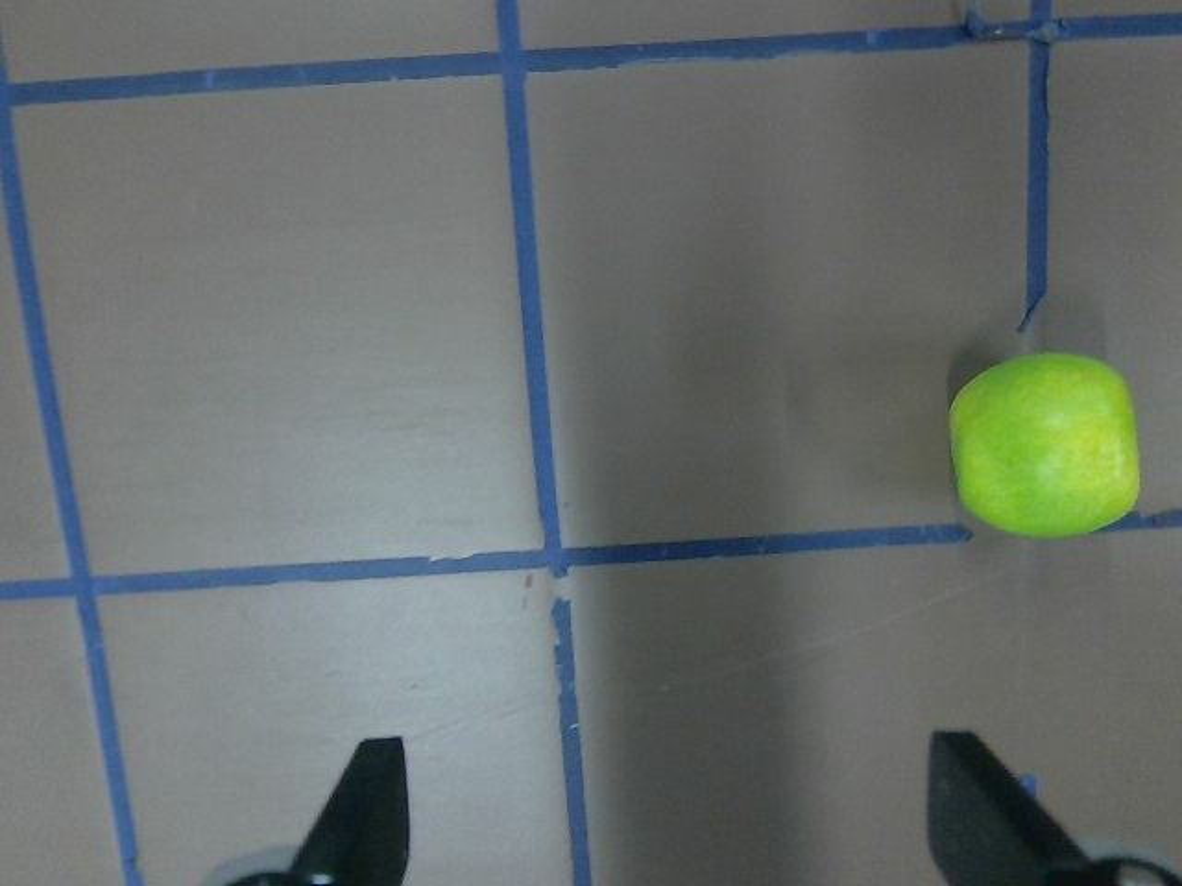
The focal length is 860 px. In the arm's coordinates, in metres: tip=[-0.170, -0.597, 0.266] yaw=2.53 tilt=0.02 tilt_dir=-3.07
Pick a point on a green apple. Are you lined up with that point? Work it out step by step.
Green apple: pixel (1044, 425)
Where the gripper would land: (616, 507)
Offset right in the image ≈ 0.177 m
Offset up in the image ≈ 0.044 m
Image right, in the arm's axes = (cos(yaw), sin(yaw)) = (cos(2.53), sin(2.53)) = (-0.819, 0.574)
Image up, in the arm's axes = (-sin(yaw), cos(yaw)) = (-0.574, -0.819)
Move = offset right × image right + offset up × image up = 0.177 × (-0.819, 0.574) + 0.044 × (-0.574, -0.819) = (-0.170, 0.066) m
Target = tip + move = (-0.170, -0.597) + (-0.170, 0.066) = (-0.340, -0.531) m
Distance to move = √((-0.170)² + 0.066²) = 0.182 m
Lined up (within 0.02 m)? 0.182 ≥ 0.02, so no
